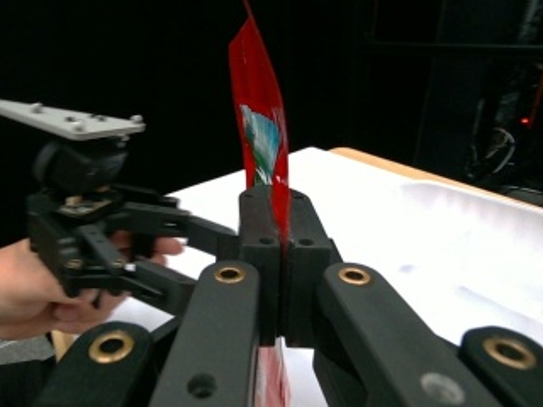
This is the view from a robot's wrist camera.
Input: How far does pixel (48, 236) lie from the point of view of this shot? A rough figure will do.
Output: ~0.20m
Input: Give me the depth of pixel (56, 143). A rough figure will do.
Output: ~0.21m
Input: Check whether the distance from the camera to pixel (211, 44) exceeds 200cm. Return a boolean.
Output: false
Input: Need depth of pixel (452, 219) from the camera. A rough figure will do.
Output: ~0.36m
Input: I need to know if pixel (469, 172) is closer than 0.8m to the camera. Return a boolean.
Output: false
